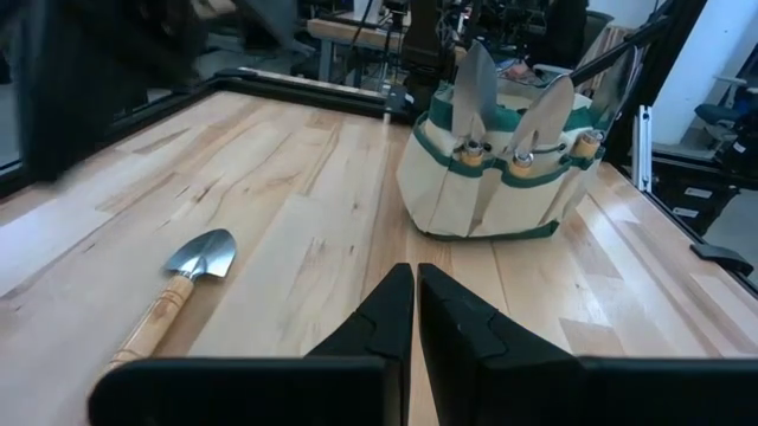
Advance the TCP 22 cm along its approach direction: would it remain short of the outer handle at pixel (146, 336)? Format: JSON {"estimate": false}
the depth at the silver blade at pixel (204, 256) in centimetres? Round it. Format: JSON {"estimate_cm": 32}
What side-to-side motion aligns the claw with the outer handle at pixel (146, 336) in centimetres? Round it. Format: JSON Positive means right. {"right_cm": -16}
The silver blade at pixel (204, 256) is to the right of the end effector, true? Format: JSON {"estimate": false}
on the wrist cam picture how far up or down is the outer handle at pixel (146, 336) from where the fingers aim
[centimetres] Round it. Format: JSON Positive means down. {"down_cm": 10}
